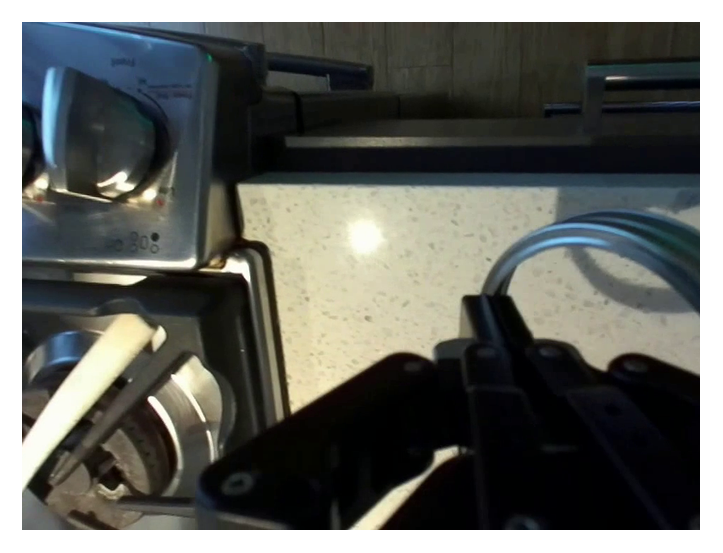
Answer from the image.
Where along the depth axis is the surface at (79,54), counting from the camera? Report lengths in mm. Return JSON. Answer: {"value_mm": 267}
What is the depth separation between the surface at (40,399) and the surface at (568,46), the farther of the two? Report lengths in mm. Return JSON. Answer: {"value_mm": 729}
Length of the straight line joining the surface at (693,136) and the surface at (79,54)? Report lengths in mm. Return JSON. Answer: {"value_mm": 298}
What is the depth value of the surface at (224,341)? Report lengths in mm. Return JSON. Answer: {"value_mm": 258}
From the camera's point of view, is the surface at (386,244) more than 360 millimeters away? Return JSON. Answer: {"value": false}
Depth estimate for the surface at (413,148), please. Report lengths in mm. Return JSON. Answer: {"value_mm": 271}
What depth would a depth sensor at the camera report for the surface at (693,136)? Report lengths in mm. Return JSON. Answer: {"value_mm": 229}
